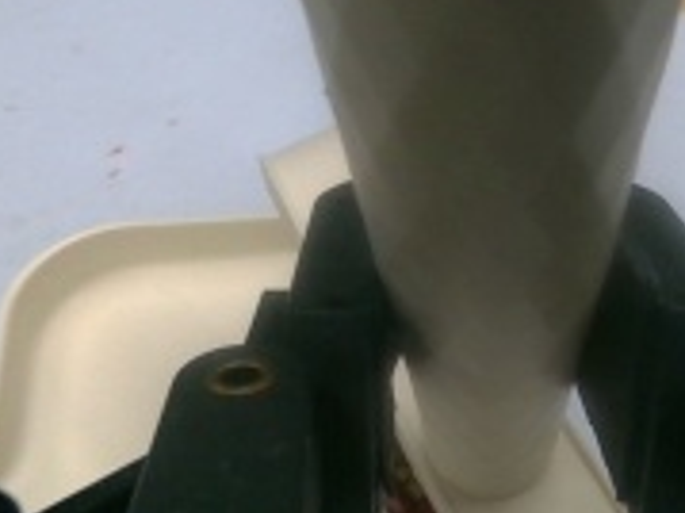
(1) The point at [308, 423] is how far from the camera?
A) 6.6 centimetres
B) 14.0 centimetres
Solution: A
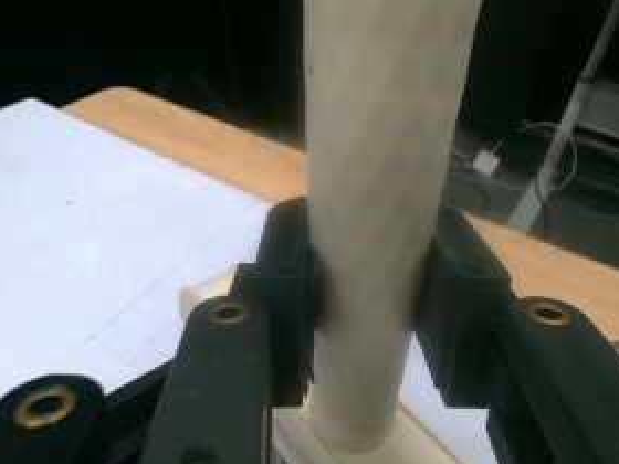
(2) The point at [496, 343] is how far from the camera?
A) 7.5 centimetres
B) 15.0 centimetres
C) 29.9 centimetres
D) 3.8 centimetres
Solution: A
